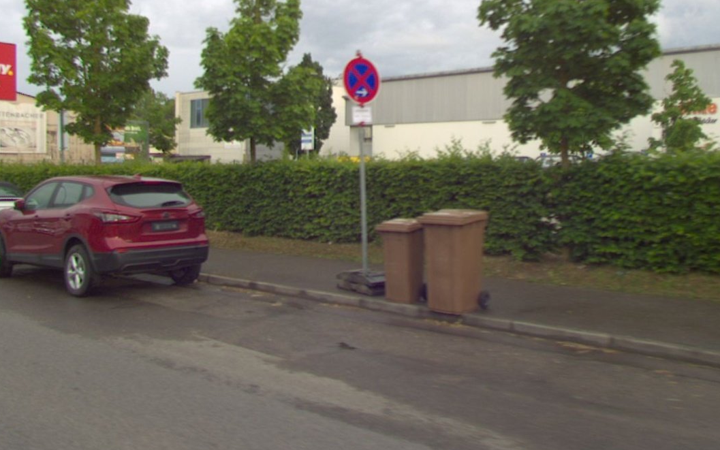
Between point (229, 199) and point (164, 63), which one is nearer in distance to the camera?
point (229, 199)

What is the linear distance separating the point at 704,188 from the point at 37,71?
1642cm

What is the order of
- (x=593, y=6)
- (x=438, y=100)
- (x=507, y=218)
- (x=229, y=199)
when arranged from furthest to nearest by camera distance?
(x=438, y=100), (x=229, y=199), (x=507, y=218), (x=593, y=6)

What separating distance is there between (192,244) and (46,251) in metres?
2.05

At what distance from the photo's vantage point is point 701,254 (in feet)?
28.1

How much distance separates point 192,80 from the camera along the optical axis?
1310cm

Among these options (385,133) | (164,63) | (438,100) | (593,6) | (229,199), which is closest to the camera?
(593,6)

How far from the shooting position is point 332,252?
1187cm

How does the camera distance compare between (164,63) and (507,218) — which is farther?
(164,63)

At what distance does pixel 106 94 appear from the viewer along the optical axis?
727 inches

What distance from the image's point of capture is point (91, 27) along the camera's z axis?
17701 mm

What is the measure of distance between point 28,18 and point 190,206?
38.9 feet

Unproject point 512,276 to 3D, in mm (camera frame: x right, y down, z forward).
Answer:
(2034, 650, 9193)

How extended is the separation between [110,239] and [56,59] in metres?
11.5

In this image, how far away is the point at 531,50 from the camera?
1020cm

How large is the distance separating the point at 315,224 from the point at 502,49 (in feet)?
16.2

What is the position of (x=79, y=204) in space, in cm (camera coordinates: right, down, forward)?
(-374, -27, 900)

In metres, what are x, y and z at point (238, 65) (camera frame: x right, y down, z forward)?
(-2.65, -3.38, 14.57)

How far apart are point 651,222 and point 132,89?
47.2 ft

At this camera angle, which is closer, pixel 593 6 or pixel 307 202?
pixel 593 6

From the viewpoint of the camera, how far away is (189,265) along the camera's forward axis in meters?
9.42

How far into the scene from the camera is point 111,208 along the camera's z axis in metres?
8.66

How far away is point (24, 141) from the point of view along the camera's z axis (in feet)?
144
